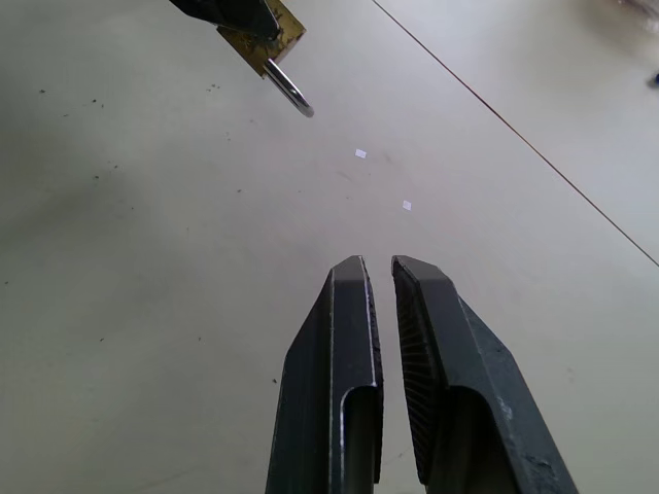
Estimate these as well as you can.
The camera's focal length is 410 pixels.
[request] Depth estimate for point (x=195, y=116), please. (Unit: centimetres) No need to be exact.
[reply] about 20 cm
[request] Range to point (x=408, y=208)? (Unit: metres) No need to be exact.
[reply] about 0.22 m
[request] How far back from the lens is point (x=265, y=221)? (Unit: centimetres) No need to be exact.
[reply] about 19 cm
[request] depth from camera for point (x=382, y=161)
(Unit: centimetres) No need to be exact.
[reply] about 23 cm
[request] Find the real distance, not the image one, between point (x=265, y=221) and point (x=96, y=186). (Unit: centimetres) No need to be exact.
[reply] about 7 cm
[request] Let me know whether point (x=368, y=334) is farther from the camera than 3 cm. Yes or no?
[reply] yes
